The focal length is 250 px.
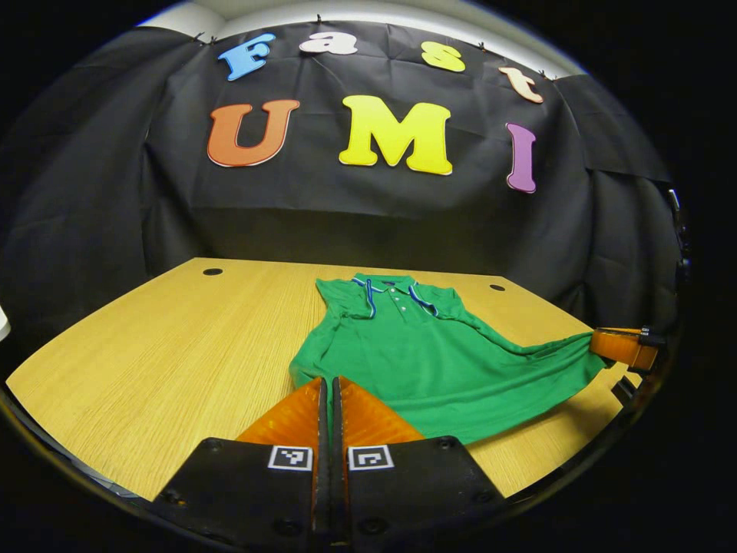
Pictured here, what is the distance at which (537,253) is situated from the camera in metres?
0.763

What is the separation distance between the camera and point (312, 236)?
66.4cm

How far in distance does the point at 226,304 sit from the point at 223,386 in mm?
218

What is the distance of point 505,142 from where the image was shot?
64.0 cm

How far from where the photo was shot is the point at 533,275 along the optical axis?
0.788 meters

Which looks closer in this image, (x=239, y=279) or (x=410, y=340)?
(x=410, y=340)

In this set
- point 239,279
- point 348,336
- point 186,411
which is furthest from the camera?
point 239,279

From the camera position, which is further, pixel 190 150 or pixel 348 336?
pixel 190 150

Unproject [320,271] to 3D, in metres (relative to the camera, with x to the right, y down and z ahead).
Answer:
(-0.123, -0.015, 0.623)

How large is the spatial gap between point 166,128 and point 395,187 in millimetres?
828

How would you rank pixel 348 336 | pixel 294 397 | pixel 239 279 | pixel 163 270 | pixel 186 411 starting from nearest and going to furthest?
pixel 294 397
pixel 186 411
pixel 348 336
pixel 239 279
pixel 163 270

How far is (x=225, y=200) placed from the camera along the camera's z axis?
59.3 cm

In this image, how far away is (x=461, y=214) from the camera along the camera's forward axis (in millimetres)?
691

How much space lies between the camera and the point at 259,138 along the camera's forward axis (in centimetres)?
57.6

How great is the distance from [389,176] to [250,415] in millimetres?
681

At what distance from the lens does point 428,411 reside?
214 mm

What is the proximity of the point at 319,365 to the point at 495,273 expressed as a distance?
727mm

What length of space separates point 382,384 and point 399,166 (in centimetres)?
63.0

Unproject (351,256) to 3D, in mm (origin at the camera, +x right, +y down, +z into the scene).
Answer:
(-49, -67, 701)

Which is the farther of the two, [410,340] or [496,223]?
[496,223]

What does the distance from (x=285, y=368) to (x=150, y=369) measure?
7.09 inches

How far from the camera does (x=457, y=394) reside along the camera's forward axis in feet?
0.768

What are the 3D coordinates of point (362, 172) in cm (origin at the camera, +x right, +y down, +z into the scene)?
(-0.8, -33.1, 63.2)
